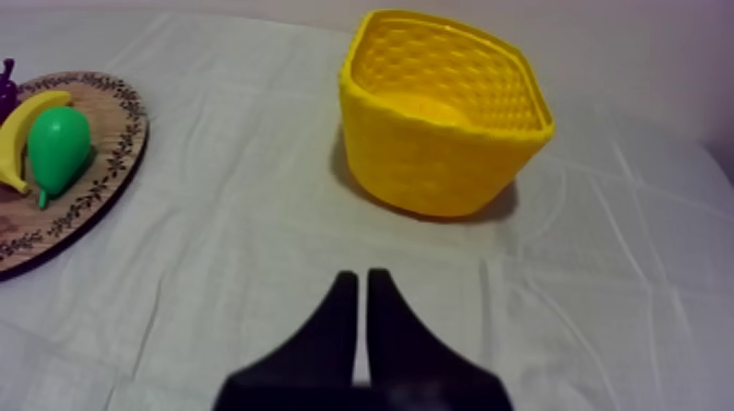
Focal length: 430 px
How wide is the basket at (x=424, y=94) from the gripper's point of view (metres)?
That'd be about 0.159 metres.
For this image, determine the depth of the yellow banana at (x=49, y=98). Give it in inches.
The camera is 13.8 inches from the yellow banana at (x=49, y=98).
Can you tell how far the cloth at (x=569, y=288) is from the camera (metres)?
That's 0.353 metres.
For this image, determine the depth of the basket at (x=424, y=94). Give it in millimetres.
It's 499 millimetres away.
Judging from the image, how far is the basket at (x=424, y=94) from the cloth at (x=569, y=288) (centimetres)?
They're about 28.1 centimetres apart.
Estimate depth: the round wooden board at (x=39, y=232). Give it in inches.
Roughly 10.5 inches.
